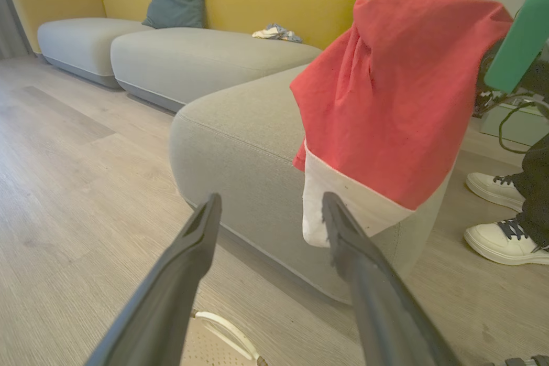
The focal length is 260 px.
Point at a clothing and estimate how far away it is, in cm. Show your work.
Location: (384, 91)
Endpoints: (296, 78), (459, 146)
Size in pixels = √((459 - 296)² + (146 - 78)²) = 177 px
True size ≈ 14.3 cm
Distance = focal length × true size / size in pixels = 260 × 14.3 / 177 = 21.0 cm
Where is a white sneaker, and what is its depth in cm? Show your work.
Location: (493, 188)
Endpoints: (491, 202), (501, 176)
Size in pixels = √((501 - 491)² + (202 - 176)²) = 28 px
True size ≈ 9.8 cm
Distance = focal length × true size / size in pixels = 260 × 9.8 / 28 = 91.0 cm
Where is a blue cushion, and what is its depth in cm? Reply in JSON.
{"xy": [177, 3], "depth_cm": 159.1}
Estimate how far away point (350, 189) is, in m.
0.21
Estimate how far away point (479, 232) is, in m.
0.70
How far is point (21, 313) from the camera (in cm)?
51.1
